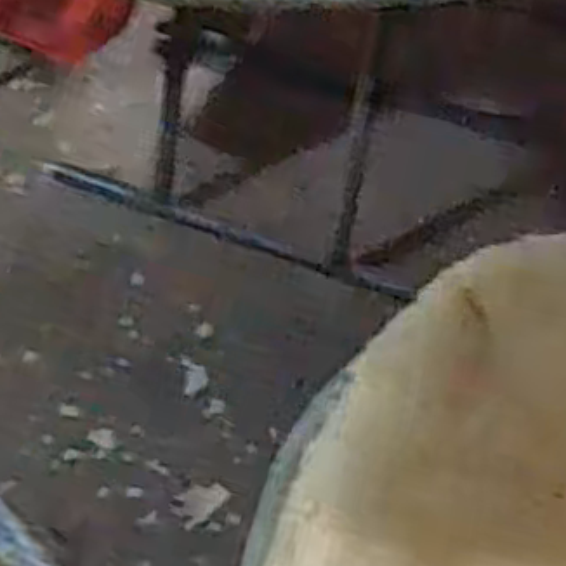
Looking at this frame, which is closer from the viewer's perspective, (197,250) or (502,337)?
(502,337)

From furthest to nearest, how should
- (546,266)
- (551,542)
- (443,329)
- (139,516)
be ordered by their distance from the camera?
(139,516) > (546,266) > (443,329) > (551,542)

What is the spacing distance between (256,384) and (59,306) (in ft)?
0.90

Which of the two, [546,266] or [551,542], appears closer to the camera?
[551,542]

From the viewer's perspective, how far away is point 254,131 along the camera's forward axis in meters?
1.44

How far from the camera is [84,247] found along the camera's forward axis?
1401 mm

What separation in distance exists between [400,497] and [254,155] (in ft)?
2.83

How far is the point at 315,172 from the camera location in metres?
1.40

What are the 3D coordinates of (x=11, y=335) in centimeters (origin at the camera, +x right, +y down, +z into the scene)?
(-33.6, 6.3, 134.3)

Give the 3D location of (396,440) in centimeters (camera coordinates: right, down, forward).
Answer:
(6.8, 9.2, 65.4)

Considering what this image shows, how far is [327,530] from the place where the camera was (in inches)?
24.20

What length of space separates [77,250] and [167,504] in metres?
0.37

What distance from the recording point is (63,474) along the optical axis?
1.21m

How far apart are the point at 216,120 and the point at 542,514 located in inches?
36.83

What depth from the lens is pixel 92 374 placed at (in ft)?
4.19

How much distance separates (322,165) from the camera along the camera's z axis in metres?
1.40

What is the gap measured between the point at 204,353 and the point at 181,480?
16.1 centimetres

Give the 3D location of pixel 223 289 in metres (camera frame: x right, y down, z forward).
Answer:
(-0.076, 0.006, 1.362)

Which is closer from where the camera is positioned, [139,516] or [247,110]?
[139,516]

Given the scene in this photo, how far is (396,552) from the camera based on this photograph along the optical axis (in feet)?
2.01

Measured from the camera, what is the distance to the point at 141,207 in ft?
4.69

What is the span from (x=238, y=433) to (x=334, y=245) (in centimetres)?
28.5

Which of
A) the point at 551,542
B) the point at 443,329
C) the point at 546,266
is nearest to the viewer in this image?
the point at 551,542
